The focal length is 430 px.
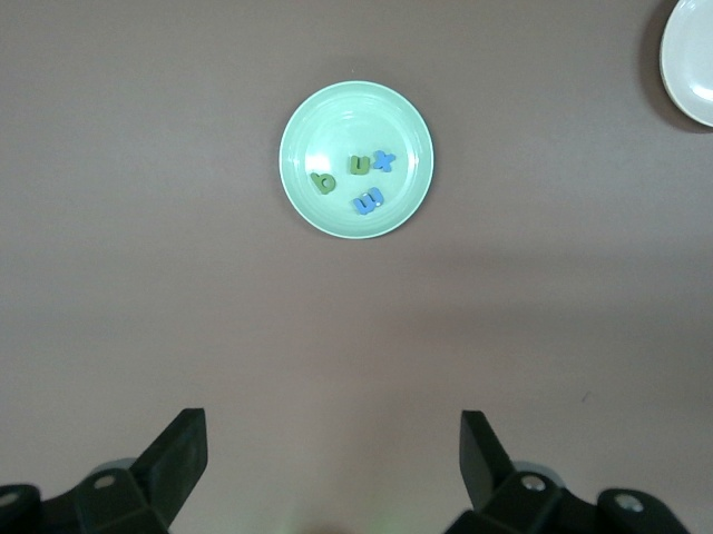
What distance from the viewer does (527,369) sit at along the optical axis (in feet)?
2.063

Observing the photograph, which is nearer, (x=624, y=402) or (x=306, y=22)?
(x=306, y=22)

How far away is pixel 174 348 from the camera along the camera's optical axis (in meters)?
0.626

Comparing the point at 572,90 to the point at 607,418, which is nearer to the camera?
the point at 572,90

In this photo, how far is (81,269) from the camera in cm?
60.6

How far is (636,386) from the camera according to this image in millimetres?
632

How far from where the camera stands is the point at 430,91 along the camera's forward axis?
565 millimetres

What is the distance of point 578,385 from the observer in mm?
632

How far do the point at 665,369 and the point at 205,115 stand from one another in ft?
2.445

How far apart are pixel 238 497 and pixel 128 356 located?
276 millimetres

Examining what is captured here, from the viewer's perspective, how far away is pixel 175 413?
0.644 meters

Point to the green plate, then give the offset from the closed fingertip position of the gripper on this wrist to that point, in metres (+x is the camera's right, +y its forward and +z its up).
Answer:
(345, 110), offset (-0.008, 0.399, 0.273)

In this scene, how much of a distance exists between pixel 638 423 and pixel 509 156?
0.445 meters

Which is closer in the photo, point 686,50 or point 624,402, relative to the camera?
point 686,50

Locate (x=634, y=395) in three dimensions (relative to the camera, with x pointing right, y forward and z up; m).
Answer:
(0.407, 0.635, -0.184)

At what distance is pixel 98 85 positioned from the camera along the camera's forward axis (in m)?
0.566

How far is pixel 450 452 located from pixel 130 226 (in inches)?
22.41

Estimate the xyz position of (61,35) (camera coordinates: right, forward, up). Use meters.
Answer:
(-0.387, 0.556, 0.307)
